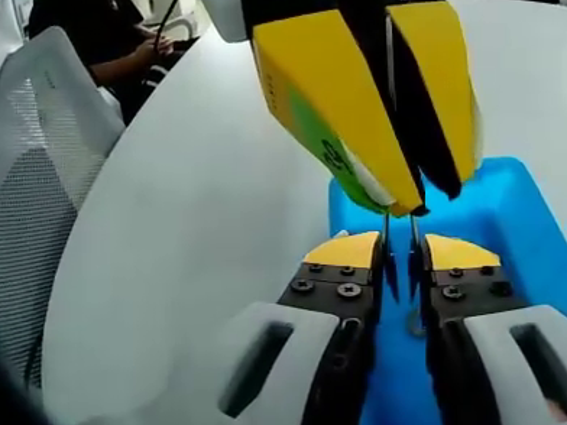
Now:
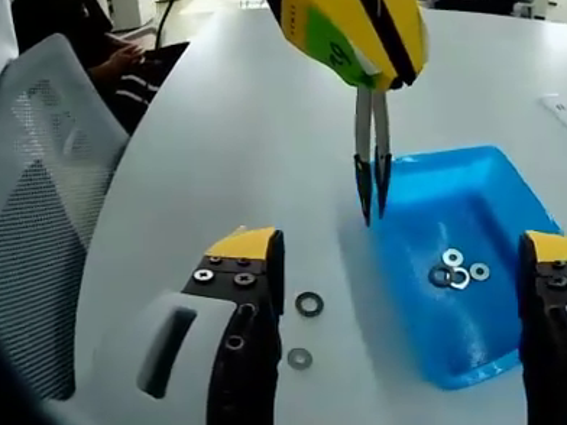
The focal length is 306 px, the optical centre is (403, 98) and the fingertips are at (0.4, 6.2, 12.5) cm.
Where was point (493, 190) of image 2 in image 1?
[509, 209]
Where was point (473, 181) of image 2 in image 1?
[488, 198]
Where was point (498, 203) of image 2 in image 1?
[514, 228]
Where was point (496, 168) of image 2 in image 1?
[515, 184]
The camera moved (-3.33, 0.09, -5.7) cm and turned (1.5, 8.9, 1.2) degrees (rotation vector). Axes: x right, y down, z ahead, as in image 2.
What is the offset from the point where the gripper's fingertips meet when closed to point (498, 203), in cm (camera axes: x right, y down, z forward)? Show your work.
Match in image 1: (514, 228)
Lens distortion: too large to triangulate
Estimated depth ≈ 24.5 cm
Right of the camera ≈ 8.2 cm
Down from the camera ≈ 9.1 cm
From the fingertips = (right, down, depth) - fingertips = (8.2, 9.1, 24.5) - (0.4, 6.2, 12.5) = (7.8, 2.9, 12.0) cm
Is that point where the fingertips would close? no
